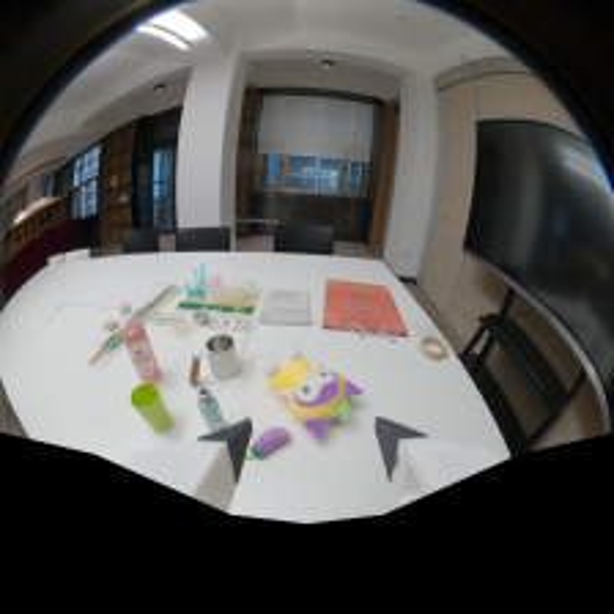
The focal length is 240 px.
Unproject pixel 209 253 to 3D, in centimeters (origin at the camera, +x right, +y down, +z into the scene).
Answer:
(-61.9, -35.1, 140.8)

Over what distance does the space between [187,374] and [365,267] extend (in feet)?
3.636

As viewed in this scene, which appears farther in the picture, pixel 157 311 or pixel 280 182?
pixel 280 182

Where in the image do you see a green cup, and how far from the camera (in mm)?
(152, 407), 355 mm

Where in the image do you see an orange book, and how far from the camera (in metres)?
[365,308], 0.891 metres

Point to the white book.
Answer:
[286,305]

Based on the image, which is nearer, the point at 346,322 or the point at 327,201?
the point at 346,322

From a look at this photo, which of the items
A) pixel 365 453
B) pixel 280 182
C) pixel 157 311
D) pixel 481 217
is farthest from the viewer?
pixel 280 182

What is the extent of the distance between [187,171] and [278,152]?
2504 mm

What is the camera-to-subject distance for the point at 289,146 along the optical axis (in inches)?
160.22

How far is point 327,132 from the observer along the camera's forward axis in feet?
12.861

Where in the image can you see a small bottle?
[209,407]

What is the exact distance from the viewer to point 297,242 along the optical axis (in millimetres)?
1998

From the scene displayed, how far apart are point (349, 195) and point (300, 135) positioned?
1.701 m

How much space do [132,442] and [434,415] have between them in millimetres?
699

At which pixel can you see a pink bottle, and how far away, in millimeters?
(141,354), 452 millimeters

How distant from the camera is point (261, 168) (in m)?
4.332

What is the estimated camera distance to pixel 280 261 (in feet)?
4.331

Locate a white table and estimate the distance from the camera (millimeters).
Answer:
(439, 398), 530 millimeters

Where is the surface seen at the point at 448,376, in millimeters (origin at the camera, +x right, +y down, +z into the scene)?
(417, 202, 600)

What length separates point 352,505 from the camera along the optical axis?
1.000 feet

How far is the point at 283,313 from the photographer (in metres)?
0.816

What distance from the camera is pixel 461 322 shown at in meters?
2.039
